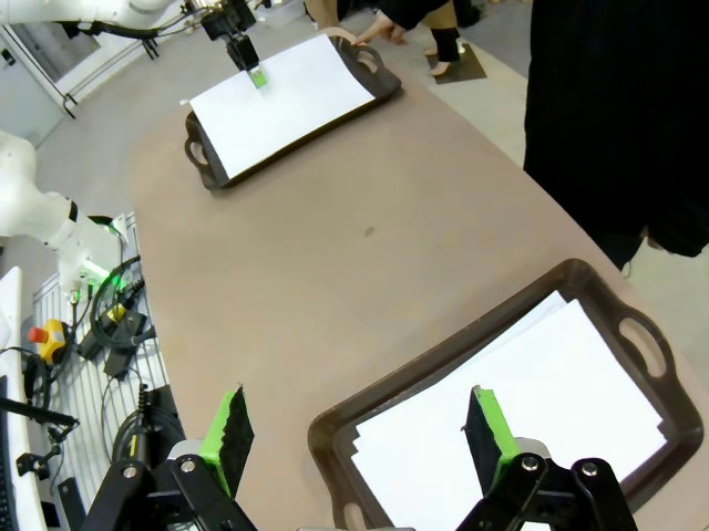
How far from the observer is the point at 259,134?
0.688m

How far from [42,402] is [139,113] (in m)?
2.770

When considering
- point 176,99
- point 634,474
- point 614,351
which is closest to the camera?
point 634,474

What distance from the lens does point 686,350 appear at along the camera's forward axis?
108.0 cm

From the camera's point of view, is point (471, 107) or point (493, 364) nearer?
point (493, 364)

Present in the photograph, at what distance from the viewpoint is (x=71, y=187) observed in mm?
2533

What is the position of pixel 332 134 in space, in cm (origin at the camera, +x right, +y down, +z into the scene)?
(-4.2, -24.6, 66.1)

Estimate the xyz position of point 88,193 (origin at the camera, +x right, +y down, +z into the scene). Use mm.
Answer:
(-1952, -609, 2407)

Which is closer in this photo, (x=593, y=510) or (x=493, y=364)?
(x=593, y=510)

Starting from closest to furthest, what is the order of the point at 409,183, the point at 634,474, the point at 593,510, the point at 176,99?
the point at 593,510
the point at 634,474
the point at 409,183
the point at 176,99

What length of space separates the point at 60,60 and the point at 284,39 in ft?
8.512

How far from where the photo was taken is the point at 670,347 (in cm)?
35.4

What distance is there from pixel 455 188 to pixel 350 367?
0.948 ft

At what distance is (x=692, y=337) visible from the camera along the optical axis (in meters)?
1.085

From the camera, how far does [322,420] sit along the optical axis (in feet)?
1.393

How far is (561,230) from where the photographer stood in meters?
0.483

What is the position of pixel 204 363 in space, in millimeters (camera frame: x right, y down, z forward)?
(-212, 120, 520)

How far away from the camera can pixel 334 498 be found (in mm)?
376

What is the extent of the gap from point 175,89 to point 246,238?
9.389ft

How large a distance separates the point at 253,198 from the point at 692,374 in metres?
0.685

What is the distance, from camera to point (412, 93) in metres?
0.667

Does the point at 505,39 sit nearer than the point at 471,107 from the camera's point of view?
No

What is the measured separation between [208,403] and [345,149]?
0.442m
